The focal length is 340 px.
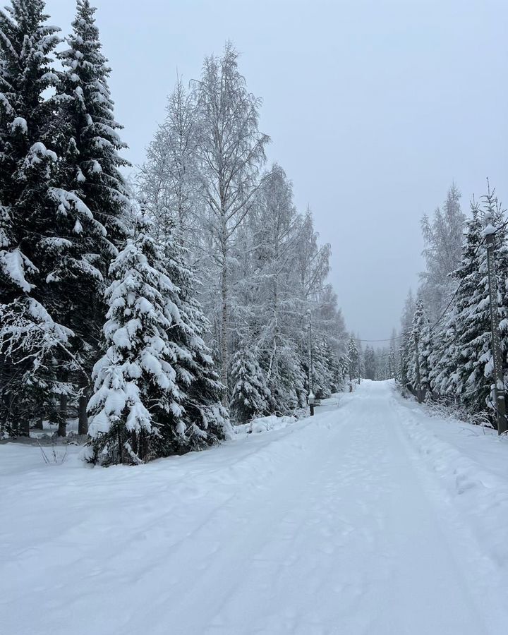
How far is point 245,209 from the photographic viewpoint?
13.9 m

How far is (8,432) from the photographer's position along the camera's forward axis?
9.98 m

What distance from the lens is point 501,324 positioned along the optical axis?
1234 cm

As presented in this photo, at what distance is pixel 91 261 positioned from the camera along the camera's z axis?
10.8 metres

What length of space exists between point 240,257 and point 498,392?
9.90 metres

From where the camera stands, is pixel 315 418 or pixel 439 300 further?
pixel 439 300

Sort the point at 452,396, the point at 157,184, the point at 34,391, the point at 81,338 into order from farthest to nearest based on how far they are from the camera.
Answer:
the point at 452,396 → the point at 157,184 → the point at 81,338 → the point at 34,391

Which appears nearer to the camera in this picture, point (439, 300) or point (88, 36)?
point (88, 36)

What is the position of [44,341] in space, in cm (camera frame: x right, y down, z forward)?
(-558, 65, 895)

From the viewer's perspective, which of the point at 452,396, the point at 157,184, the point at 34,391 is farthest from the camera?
the point at 452,396

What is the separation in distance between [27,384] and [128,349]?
13.3ft

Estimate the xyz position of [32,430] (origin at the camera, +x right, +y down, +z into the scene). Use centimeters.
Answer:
(-1024, 521, 1553)

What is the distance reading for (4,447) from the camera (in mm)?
8617

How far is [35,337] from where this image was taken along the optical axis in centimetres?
902

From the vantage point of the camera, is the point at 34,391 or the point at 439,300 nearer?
the point at 34,391

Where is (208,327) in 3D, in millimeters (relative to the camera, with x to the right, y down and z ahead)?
(-1422, 320, 10484)

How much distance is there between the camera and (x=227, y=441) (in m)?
10.6

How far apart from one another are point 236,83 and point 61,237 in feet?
28.8

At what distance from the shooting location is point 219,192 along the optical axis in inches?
514

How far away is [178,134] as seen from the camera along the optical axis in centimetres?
1417

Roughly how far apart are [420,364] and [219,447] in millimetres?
28620

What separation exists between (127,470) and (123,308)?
129 inches

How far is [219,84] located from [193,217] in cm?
517
